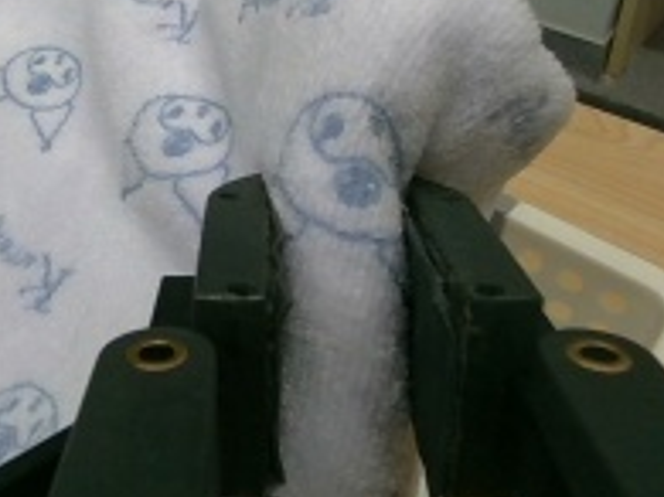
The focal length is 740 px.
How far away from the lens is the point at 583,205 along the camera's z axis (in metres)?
0.385

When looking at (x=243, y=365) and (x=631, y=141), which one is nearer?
(x=243, y=365)

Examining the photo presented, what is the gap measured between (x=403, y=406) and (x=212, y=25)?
0.083 meters

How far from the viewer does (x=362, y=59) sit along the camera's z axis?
0.290ft

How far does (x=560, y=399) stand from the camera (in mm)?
67

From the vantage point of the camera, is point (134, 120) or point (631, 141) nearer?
point (134, 120)

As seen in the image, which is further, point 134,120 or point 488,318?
point 134,120

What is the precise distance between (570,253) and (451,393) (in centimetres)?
19.3

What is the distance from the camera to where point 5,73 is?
15.2 cm

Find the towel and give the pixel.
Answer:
(62, 243)

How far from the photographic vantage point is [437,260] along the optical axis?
82 mm

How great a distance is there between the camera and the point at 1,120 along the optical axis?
14.4 cm

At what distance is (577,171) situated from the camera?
403 millimetres

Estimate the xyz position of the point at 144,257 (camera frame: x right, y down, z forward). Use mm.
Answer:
(-31, 1, 119)

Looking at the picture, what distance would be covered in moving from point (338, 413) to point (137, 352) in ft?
0.090

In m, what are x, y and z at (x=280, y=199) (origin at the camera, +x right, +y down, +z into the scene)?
(-0.006, -0.006, 0.091)

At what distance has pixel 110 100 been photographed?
139mm

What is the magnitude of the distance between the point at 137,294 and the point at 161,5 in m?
0.072
